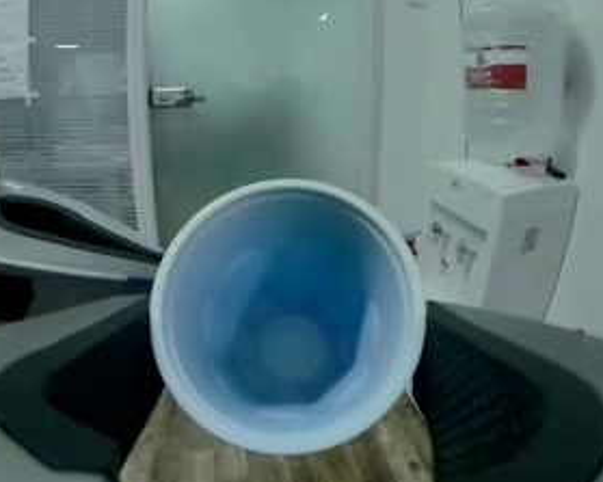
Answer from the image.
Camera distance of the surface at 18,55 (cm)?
83.9 centimeters
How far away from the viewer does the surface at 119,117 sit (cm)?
103.9 centimeters
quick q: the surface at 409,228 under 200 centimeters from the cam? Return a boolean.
true
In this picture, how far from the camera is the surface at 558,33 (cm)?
50.6 centimeters
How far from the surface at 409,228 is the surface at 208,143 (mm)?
946 millimeters
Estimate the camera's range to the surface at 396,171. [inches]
52.6 inches
